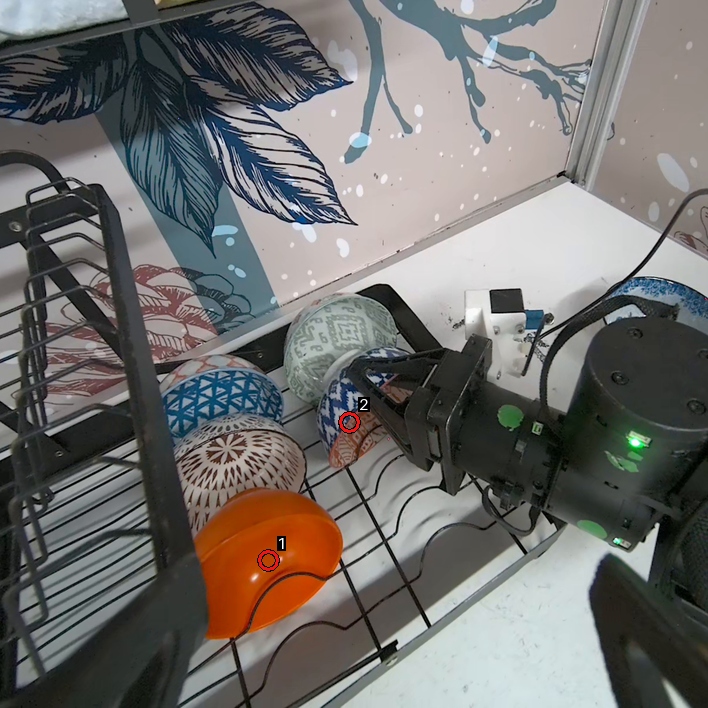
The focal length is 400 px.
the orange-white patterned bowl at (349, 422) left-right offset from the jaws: Left 3.1 cm.
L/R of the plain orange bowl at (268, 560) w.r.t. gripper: Left.
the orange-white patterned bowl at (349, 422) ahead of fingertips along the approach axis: 19.0 cm.
